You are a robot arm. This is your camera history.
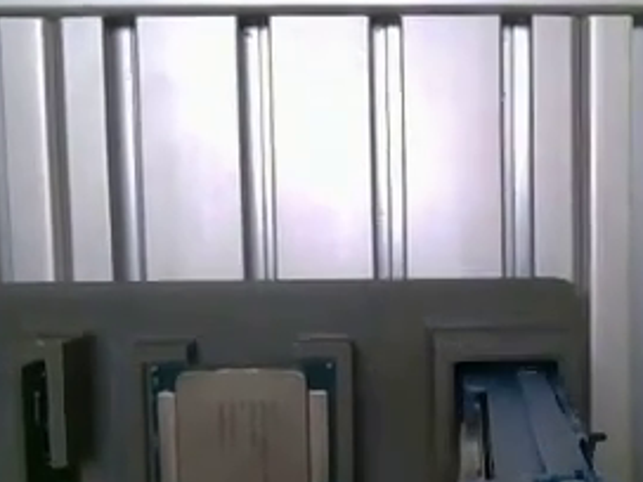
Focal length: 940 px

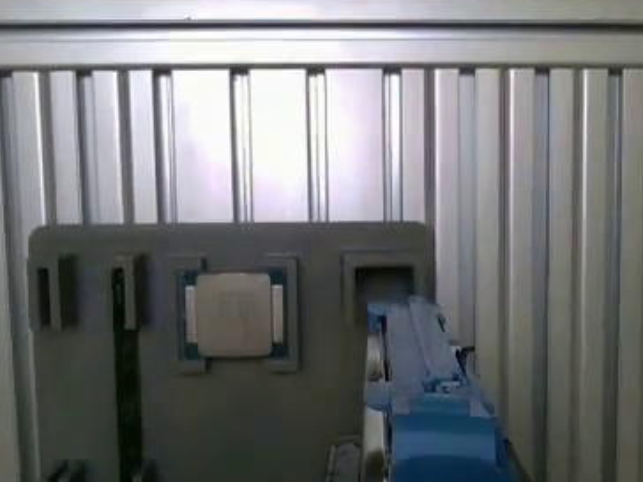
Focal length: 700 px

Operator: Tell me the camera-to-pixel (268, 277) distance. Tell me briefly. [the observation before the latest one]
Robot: Maybe 28.7 centimeters.
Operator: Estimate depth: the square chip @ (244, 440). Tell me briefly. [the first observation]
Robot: 26.7 centimeters from the camera.
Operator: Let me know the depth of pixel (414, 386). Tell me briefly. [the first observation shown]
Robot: Pixel (414, 386) sits about 27.5 centimeters away.
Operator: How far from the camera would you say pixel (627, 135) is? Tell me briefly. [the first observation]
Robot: The camera is 27.8 centimeters from pixel (627, 135).
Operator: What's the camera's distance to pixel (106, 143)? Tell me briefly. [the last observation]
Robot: Somewhere near 36.4 centimeters.
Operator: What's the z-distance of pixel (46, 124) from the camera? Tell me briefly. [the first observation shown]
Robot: The camera is 29.3 centimeters from pixel (46, 124).
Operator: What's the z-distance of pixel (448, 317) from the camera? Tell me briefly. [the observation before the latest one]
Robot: About 27.4 centimeters.
